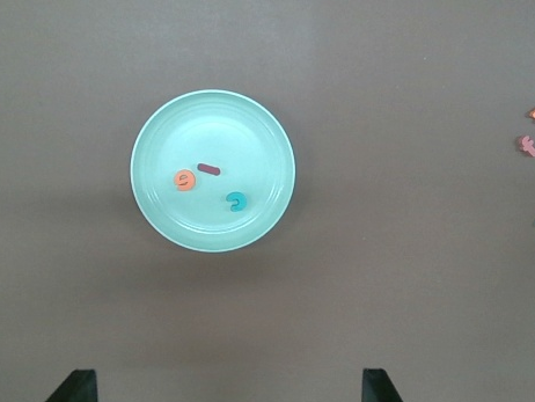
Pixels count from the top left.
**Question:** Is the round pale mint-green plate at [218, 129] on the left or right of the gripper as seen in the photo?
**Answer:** left

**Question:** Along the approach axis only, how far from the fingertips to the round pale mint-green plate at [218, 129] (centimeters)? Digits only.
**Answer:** 39.6

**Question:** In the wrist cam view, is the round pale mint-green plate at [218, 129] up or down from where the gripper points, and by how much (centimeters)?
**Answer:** up 12.5

